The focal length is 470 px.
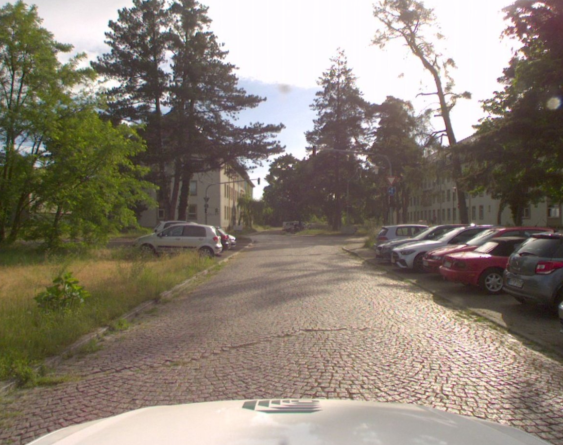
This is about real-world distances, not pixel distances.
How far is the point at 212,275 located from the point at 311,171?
50416 mm

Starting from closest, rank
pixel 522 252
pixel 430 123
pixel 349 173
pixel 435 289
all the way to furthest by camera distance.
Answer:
pixel 522 252, pixel 435 289, pixel 430 123, pixel 349 173

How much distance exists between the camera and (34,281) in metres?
11.5

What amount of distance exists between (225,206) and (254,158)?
32.5 meters

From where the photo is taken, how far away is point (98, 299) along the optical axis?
321 inches

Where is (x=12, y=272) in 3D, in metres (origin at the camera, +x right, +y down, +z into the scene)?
(-7.57, 1.38, 13.11)

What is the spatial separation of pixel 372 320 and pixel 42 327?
4.88 metres

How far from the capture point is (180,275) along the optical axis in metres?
13.0

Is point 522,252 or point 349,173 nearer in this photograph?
point 522,252

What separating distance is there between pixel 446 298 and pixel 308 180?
54.3 m

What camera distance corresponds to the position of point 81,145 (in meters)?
17.3

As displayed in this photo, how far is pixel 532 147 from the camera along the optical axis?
794 inches

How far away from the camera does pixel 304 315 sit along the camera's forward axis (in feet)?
25.8

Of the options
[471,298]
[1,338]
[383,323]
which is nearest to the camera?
[1,338]

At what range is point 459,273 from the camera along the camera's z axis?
10332 mm

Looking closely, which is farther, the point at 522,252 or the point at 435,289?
the point at 435,289

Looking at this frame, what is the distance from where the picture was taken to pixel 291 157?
3081 inches

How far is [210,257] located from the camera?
19.6m

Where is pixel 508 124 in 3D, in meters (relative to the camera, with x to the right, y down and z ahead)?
(9.90, -4.25, 20.72)

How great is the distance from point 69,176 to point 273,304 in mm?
12299

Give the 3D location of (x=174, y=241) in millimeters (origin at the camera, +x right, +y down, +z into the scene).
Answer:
(-4496, 762, 19622)

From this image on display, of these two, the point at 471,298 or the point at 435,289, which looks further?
the point at 435,289

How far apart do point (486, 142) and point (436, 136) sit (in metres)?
19.1
